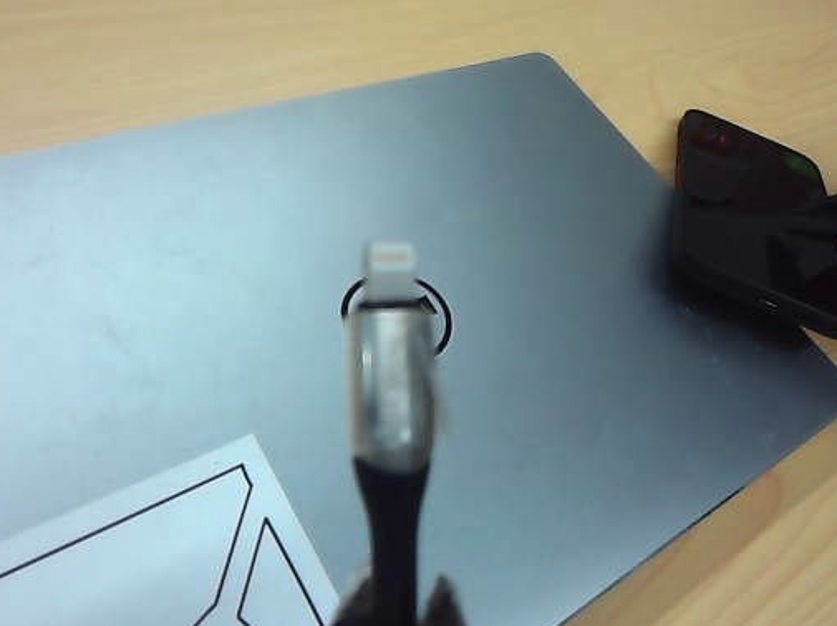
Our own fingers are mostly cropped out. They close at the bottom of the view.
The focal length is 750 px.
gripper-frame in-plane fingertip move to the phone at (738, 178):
Right: 13.7 cm, down: 4.7 cm.
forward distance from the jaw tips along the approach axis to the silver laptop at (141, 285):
15.3 cm.
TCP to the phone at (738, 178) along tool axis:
29.3 cm.
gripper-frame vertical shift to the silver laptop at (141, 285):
Down: 3.5 cm.
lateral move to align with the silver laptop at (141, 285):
Left: 10.1 cm.
